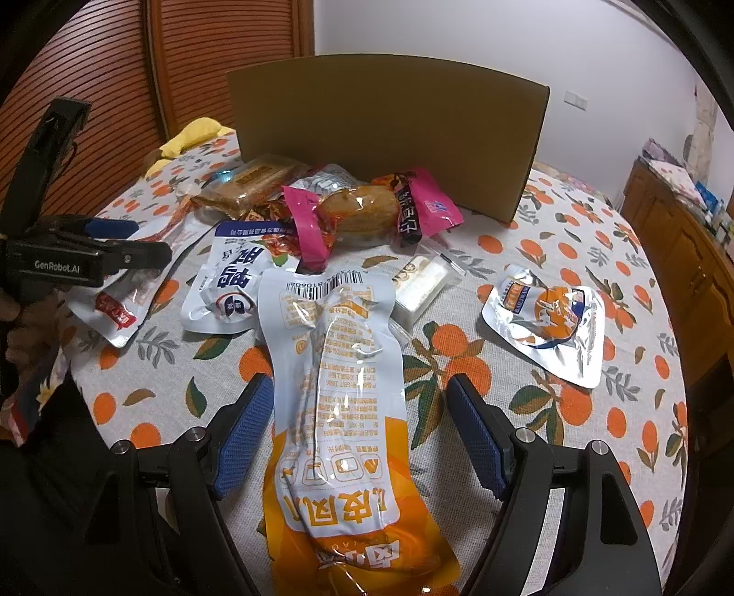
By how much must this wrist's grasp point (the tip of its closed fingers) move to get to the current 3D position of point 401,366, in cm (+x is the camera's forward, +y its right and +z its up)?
(-1.6, 1.6, 1.1)

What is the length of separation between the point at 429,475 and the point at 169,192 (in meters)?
0.364

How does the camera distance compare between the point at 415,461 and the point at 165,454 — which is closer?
the point at 165,454

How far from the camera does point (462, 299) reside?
15.4 centimetres

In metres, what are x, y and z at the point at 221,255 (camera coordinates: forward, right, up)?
(0.164, -0.088, 0.031)

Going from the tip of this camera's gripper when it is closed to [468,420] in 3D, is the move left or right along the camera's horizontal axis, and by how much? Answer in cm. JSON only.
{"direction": "right", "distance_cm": 3.7}

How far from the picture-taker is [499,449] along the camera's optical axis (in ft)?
0.216

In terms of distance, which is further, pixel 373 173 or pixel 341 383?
pixel 373 173

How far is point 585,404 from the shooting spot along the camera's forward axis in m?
0.107

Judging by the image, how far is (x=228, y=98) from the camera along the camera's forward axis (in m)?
0.731

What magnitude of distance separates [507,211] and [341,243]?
137 millimetres

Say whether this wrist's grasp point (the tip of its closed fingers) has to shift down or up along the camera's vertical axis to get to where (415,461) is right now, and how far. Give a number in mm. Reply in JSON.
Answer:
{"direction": "down", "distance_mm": 27}

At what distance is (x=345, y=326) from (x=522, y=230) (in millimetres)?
181

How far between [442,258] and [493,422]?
10.1 cm

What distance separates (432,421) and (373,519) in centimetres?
5.1

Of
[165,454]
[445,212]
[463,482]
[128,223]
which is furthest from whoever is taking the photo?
[128,223]

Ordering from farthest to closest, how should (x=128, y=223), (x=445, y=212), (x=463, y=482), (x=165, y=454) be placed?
(x=128, y=223) → (x=445, y=212) → (x=463, y=482) → (x=165, y=454)

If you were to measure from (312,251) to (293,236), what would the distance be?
1.8cm

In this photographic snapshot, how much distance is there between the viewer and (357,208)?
16.0cm

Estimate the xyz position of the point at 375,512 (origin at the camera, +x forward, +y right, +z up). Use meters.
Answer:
(0.073, 0.005, -0.068)

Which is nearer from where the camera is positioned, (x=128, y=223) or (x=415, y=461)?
(x=415, y=461)

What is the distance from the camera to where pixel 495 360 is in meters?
0.128

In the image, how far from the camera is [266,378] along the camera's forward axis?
0.109 metres

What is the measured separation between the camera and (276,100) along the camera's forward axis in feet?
0.686

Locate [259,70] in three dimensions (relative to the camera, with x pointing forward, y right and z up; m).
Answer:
(0.185, -0.094, 0.220)

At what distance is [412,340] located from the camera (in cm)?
13.7

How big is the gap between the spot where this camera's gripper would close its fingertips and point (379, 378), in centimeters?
2.4
